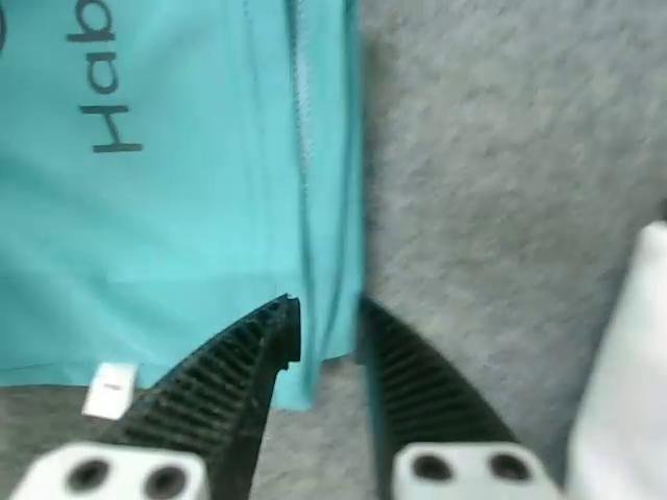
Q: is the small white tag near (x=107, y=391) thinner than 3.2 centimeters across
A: yes
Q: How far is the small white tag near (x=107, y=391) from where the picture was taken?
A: 19.2 centimeters or so.
